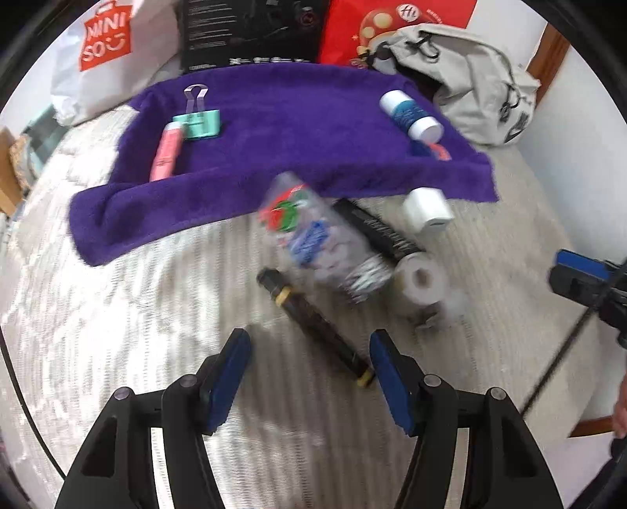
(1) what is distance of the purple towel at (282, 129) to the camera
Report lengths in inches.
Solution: 7.6 in
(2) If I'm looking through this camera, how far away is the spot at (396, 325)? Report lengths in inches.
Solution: 5.4 in
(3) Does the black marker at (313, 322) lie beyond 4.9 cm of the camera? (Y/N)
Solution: Y
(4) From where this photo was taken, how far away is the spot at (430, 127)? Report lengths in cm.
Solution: 18.8 cm
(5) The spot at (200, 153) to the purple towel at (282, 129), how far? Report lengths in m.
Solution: 0.077 m
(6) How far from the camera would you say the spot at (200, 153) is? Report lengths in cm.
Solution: 16.9 cm
